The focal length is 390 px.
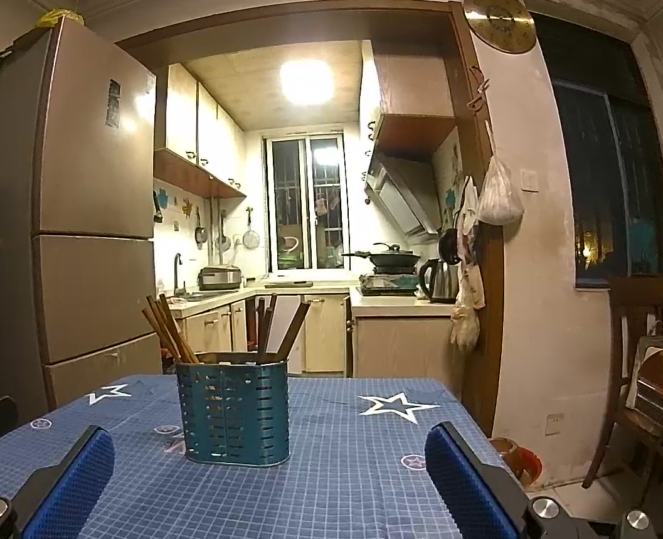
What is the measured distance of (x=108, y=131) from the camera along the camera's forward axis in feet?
3.402

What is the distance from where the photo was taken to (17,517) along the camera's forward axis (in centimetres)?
4.8

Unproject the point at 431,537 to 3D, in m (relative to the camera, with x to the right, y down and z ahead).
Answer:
(0.107, 0.246, 0.294)

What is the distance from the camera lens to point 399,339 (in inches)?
65.58

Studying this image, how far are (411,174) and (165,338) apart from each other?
206.6 cm

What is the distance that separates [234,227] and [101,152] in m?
2.584

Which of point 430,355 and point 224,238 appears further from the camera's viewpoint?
point 224,238

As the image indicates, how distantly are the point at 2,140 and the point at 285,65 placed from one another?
1943 mm

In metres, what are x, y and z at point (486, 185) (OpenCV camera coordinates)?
(0.586, -0.321, 1.350)

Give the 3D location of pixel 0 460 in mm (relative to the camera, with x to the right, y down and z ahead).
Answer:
(-465, 265, 349)

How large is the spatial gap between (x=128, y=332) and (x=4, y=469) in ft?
2.730

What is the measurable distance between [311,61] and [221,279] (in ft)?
6.282

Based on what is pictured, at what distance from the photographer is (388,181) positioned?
96.22 inches

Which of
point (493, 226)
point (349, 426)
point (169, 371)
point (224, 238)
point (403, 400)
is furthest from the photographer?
point (224, 238)

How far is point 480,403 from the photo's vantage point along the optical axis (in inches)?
57.53

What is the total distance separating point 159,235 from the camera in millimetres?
2555

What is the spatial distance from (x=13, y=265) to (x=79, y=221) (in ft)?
0.755

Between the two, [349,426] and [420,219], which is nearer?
[349,426]

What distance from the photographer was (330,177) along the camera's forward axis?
3711 millimetres

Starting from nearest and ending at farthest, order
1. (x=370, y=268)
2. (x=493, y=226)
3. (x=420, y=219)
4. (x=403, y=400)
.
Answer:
(x=403, y=400) < (x=493, y=226) < (x=420, y=219) < (x=370, y=268)

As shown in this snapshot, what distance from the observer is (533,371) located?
137.5 cm

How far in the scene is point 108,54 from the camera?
994 millimetres
